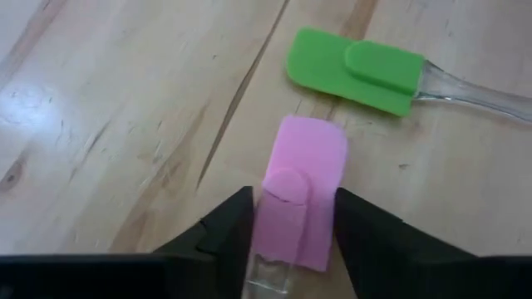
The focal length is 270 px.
What's the distance between the gripper's fingertips and the green spatula near (353, 69)?
(a) 6 cm
(b) 12 cm
Answer: (a) 6 cm
Range to the pink spatula near (301, 187)?
(a) 6 cm
(b) 10 cm
(c) 4 cm
Answer: (b) 10 cm
